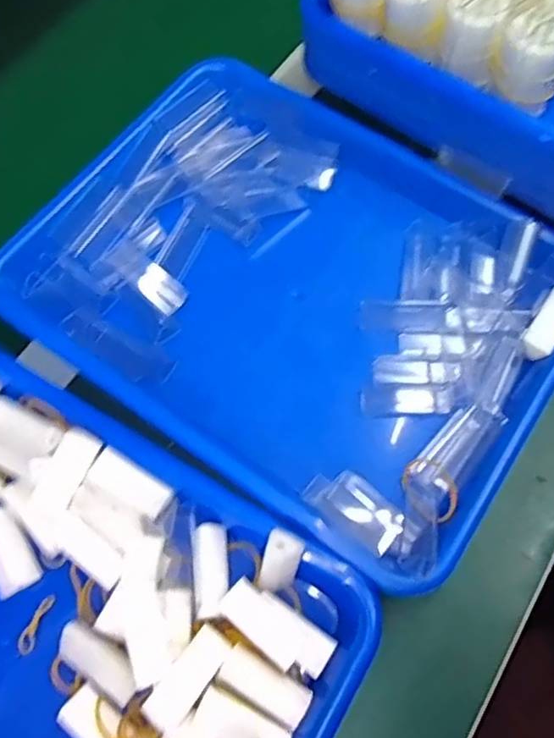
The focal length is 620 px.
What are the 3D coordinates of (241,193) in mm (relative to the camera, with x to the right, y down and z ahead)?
(-25, -123, 434)

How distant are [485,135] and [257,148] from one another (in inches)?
6.12

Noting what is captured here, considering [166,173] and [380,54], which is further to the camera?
[166,173]

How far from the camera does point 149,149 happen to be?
44.3cm

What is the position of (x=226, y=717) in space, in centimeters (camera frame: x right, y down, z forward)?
(-2.4, 16.6, 30.1)

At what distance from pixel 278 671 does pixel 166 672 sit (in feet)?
0.175

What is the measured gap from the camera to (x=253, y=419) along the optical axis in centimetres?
37.2

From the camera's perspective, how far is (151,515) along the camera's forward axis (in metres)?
0.340

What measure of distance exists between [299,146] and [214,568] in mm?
292

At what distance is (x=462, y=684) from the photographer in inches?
14.62

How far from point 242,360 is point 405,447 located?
115mm

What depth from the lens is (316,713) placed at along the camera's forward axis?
0.303m

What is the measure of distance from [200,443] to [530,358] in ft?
0.673

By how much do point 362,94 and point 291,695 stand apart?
373 millimetres

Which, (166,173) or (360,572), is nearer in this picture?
(360,572)

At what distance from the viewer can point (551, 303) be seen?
380 mm

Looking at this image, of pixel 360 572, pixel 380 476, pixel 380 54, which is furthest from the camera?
pixel 380 54

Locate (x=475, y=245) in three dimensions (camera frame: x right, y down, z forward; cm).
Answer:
(13.4, -8.3, 41.2)

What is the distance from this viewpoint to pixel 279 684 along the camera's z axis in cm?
30.6

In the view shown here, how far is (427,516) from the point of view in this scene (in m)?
0.338

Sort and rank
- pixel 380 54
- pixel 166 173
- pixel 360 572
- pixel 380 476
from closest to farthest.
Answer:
pixel 360 572, pixel 380 476, pixel 380 54, pixel 166 173

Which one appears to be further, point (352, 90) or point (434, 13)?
point (352, 90)

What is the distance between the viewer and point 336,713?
30.6cm
